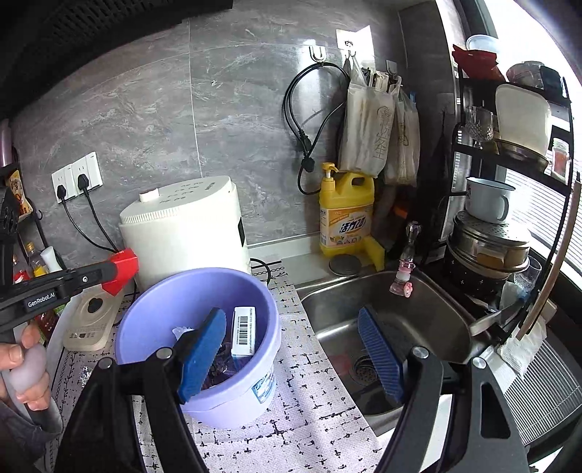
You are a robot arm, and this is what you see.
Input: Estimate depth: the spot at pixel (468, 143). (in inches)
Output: 13.3in
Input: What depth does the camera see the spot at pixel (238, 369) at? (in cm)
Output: 18.7cm
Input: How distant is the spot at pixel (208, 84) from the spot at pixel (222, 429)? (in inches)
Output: 24.9in
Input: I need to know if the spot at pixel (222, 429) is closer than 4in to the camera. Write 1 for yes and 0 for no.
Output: 0
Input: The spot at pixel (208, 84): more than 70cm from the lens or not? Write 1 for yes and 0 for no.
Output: 0
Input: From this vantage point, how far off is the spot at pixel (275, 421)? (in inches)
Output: 9.6in
